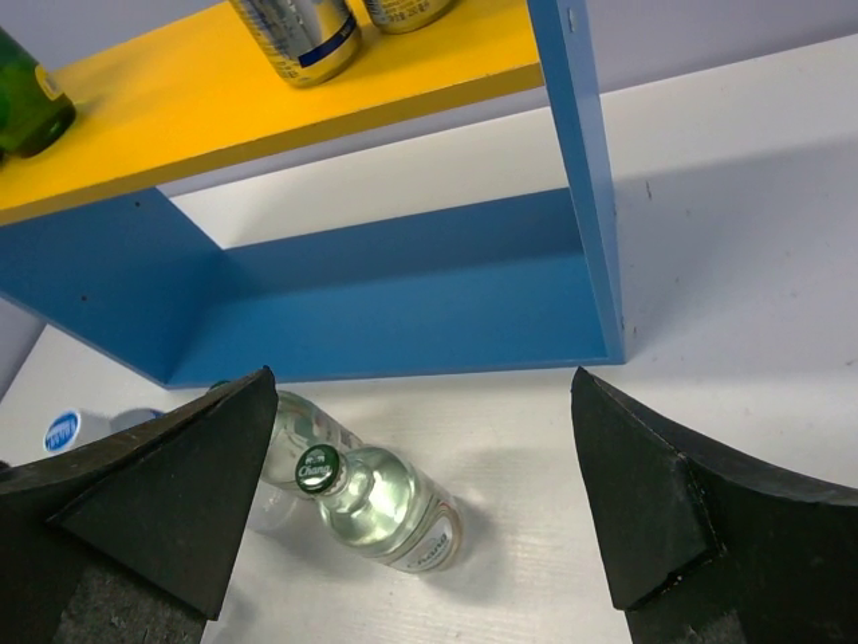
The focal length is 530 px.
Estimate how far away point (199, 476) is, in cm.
10.4
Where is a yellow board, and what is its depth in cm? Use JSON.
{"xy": [182, 101], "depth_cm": 33.7}
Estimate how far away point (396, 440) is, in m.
0.465
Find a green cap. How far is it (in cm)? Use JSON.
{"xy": [317, 470], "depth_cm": 27.8}
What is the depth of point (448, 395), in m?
0.471
